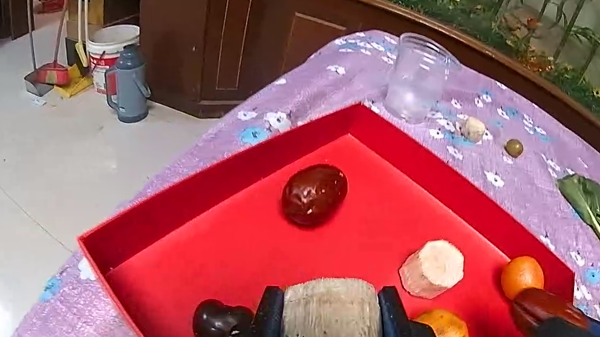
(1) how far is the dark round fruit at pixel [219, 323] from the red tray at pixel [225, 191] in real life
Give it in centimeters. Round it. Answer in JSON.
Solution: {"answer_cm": 9}
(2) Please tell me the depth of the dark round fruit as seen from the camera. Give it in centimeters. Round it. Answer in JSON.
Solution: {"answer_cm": 13}
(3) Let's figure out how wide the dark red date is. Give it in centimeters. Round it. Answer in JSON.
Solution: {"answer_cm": 3}
